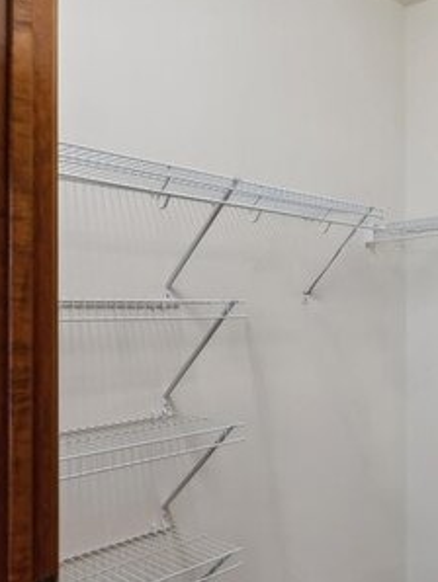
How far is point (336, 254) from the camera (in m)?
2.311
